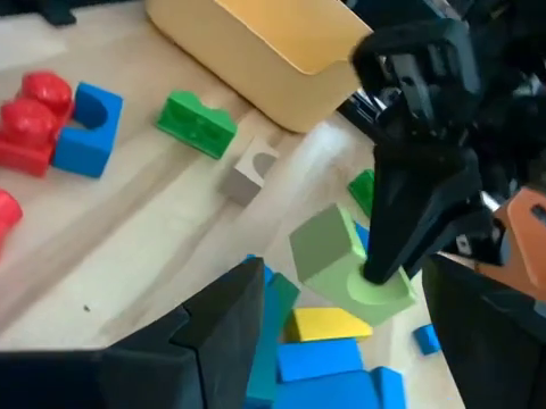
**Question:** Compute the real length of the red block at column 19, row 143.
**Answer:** ~6.5 cm

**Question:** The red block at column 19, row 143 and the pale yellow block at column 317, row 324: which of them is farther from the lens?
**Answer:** the pale yellow block

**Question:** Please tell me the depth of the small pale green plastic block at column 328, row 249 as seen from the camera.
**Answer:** ~15.6 cm

